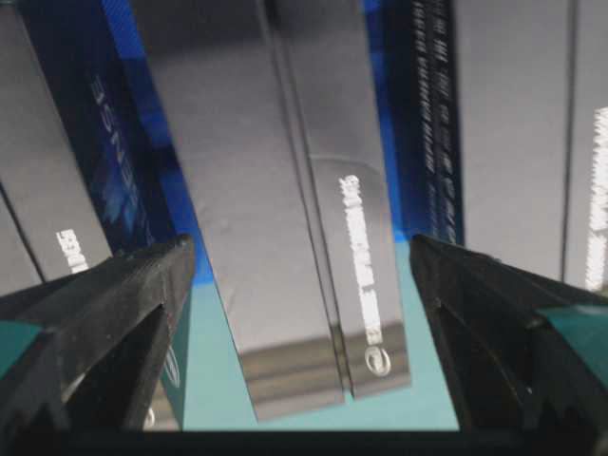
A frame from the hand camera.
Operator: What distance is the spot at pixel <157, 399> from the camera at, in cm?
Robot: About 19.8 cm.
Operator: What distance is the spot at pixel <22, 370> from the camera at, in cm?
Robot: About 9.1 cm.
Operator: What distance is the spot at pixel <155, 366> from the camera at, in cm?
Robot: About 14.3 cm.
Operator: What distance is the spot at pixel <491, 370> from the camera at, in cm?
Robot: About 12.8 cm.
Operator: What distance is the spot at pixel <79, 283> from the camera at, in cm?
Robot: About 12.4 cm.
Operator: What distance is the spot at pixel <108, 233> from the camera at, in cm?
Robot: About 17.3 cm.
